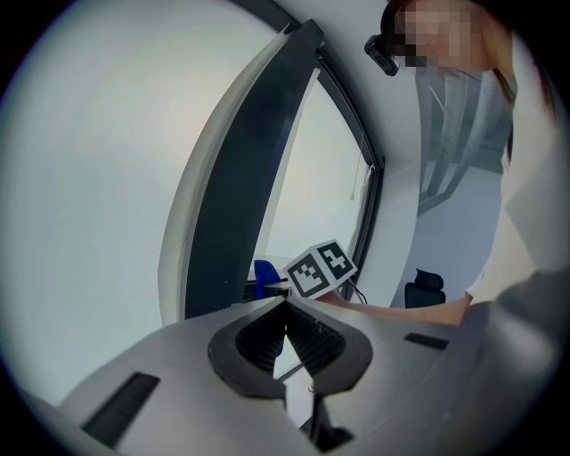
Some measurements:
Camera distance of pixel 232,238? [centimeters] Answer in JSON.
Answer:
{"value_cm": 18.5}
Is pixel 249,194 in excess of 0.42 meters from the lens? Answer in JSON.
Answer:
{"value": false}
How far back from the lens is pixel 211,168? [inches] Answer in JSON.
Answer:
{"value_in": 5.8}
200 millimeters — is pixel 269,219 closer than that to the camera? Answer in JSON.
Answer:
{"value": false}
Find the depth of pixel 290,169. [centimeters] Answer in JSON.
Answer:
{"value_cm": 37.3}
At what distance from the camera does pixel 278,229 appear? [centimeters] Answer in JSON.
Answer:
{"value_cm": 39.0}
